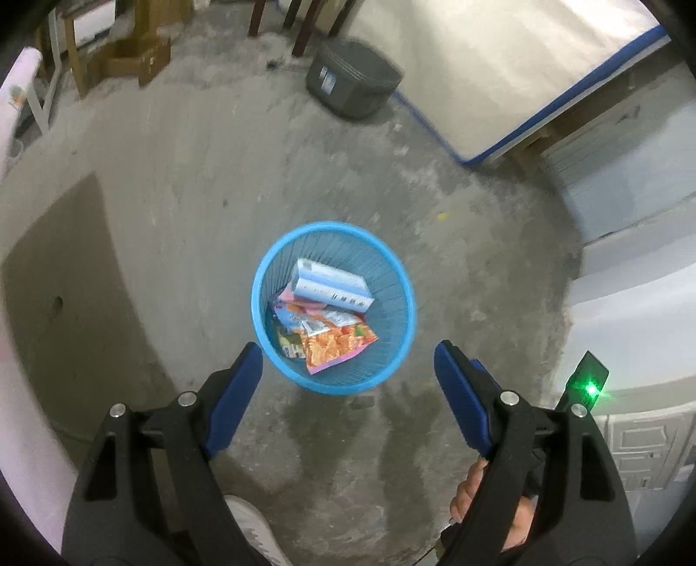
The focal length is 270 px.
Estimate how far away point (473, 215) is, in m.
0.904
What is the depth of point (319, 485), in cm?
46.1
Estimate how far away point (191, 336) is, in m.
0.455
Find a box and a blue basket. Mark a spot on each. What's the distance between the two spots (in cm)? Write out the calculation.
Box: at (317, 281), depth ~ 41.0 cm
Blue basket: at (337, 244), depth ~ 44.2 cm
Difference across the image ~ 6.8 cm
Depth difference = 44.2 - 41.0 = 3.2 cm
Distance = sqrt(difference across the image**2 + depth difference**2) = sqrt(6.8**2 + 3.2**2) = 7.5 cm
